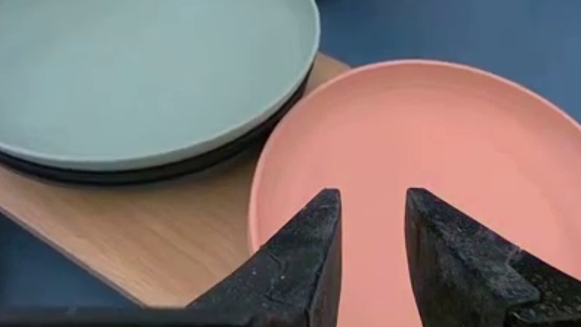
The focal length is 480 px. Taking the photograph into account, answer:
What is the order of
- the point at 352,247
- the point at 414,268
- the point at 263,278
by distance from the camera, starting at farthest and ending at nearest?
1. the point at 352,247
2. the point at 414,268
3. the point at 263,278

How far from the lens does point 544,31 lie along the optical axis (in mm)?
441

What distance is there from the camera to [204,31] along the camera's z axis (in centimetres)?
29.6

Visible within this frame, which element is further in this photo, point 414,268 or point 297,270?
point 414,268

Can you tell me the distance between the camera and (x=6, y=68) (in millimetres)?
265

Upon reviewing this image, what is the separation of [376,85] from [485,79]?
58 millimetres

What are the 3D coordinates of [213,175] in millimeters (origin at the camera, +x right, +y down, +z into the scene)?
(-42, 6, 270)

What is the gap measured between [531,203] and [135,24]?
256 mm

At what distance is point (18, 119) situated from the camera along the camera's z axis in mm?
247

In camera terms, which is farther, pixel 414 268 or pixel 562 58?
pixel 562 58

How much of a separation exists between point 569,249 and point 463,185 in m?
0.061

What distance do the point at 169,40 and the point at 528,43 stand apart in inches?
12.96

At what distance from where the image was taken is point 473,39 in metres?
0.425

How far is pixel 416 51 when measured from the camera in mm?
408

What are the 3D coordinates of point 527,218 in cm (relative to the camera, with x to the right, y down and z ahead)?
(12.6, 2.9, 24.6)

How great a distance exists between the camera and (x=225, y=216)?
25.6 cm

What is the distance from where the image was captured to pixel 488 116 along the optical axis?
255mm

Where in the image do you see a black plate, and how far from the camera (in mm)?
(136, 176), 212 mm
